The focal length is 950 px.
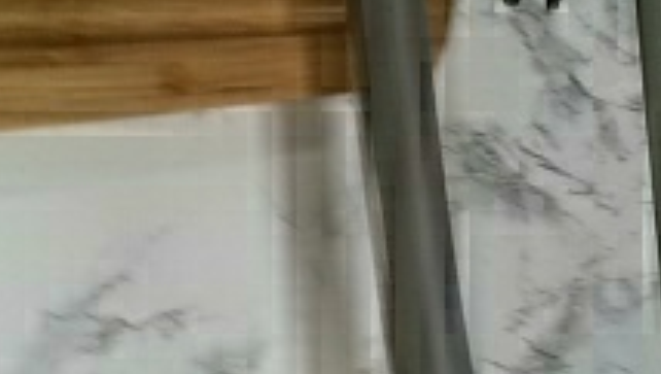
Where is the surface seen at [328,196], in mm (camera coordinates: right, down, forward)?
(0, 2, 243)

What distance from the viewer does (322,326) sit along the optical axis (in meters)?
0.243

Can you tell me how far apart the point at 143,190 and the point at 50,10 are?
0.158 feet

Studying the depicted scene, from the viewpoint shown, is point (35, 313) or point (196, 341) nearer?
point (35, 313)

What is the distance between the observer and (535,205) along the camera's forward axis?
0.957 ft

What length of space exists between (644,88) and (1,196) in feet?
0.721

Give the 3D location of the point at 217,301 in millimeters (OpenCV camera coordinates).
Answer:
(-26, 27, 225)

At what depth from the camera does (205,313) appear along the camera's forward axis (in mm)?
223

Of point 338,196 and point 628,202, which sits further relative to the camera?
point 628,202

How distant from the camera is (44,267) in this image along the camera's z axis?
0.200 metres

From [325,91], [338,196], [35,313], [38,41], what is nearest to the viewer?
[38,41]

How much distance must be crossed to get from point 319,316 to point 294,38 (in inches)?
2.87

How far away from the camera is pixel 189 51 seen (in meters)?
0.197

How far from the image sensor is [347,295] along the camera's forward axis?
0.248 meters

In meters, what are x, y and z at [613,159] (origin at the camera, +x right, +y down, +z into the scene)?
(0.094, -0.009, 0.314)

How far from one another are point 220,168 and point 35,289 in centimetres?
4.9

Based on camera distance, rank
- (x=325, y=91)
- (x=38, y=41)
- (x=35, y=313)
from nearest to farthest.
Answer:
1. (x=38, y=41)
2. (x=35, y=313)
3. (x=325, y=91)

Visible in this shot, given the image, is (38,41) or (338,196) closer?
(38,41)

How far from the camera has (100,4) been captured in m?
0.185

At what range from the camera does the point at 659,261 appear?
33.0cm

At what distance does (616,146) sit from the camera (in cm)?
31.5

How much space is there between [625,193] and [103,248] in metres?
0.185

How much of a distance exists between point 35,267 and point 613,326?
19.6 centimetres
